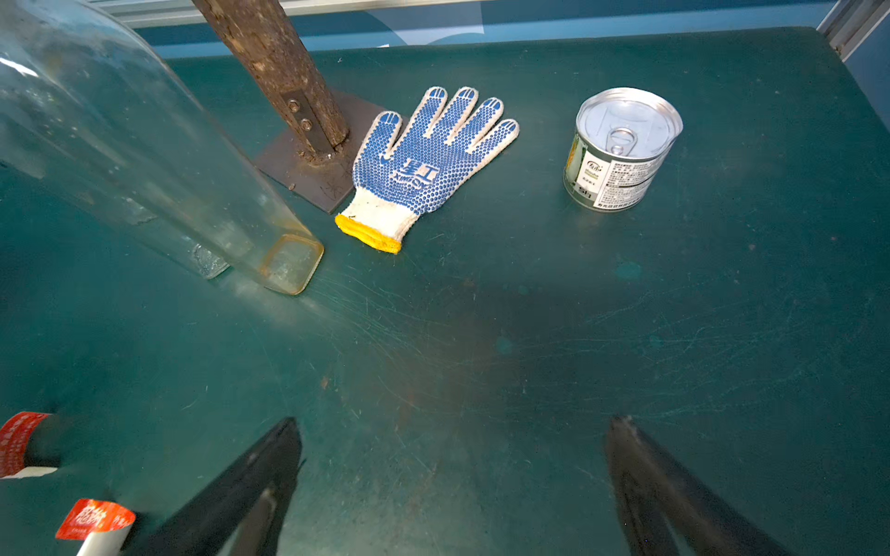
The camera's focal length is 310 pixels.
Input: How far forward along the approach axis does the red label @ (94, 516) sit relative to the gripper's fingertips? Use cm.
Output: 5.1 cm
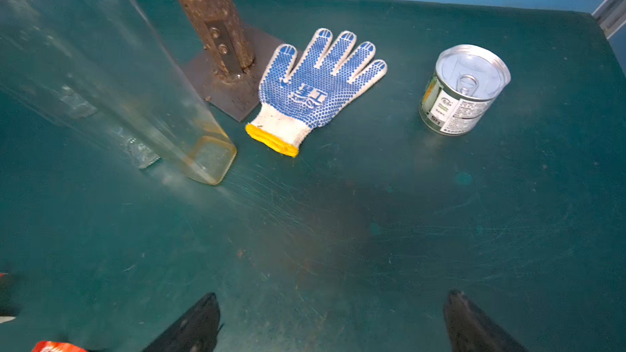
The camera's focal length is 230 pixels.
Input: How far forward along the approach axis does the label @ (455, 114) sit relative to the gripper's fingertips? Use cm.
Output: 20.2 cm
